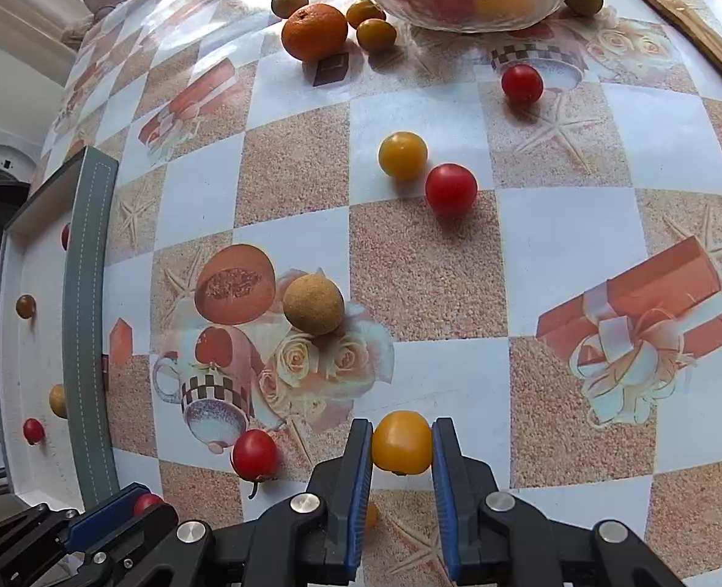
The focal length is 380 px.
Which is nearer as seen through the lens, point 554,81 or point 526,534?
point 526,534

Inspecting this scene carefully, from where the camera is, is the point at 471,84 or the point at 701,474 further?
the point at 471,84

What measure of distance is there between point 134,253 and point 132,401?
96 mm

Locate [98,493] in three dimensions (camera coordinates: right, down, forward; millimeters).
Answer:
(-182, 124, 180)

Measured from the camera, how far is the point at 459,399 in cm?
14.2

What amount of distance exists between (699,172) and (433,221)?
0.14m

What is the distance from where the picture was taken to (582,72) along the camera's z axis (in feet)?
0.48

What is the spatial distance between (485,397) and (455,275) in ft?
0.17

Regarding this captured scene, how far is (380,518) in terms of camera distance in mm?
144

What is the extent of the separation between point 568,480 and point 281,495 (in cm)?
13.2

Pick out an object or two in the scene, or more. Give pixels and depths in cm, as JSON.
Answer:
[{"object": "stemmed tomato", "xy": [254, 453], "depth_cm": 15.0}, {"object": "yellow tomato", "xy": [401, 442], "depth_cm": 10.7}]

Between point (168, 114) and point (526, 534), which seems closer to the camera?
point (526, 534)

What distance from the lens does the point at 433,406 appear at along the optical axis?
0.477 feet

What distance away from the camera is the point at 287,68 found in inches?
8.04

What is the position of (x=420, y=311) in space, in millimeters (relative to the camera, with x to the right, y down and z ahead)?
(24, 7, 154)

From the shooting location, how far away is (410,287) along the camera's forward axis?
157mm

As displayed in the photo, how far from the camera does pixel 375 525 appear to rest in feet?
0.47

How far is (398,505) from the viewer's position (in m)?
0.14
